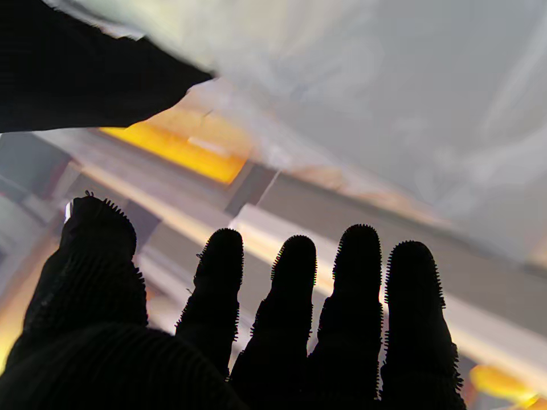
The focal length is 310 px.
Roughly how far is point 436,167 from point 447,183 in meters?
0.028

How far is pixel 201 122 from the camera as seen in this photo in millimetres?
518

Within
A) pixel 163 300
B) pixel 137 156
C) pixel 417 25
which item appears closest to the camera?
pixel 417 25

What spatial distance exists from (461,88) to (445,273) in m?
0.287

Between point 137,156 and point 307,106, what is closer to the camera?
point 307,106

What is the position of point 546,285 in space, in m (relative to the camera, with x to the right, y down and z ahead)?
(0.313, 0.093, 0.364)

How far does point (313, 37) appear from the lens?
20.3cm

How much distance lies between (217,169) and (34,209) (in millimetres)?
525

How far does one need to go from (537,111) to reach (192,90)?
1.153 ft

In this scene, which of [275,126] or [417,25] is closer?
[417,25]

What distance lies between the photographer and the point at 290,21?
0.199 meters

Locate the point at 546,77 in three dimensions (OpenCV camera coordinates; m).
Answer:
(0.130, -0.061, 0.154)

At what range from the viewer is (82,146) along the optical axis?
802 millimetres

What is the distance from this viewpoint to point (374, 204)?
1.542 ft

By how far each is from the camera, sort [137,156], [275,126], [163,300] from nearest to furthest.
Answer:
[275,126] < [163,300] < [137,156]

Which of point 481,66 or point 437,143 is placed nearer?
point 481,66

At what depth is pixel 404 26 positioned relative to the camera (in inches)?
6.45

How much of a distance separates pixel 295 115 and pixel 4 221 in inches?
34.34

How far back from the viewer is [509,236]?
0.352 m

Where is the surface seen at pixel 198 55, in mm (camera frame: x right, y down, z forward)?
(-72, -143, 299)

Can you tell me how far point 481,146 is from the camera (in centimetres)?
22.6

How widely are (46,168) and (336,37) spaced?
0.899 meters

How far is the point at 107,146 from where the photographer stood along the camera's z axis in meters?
0.765
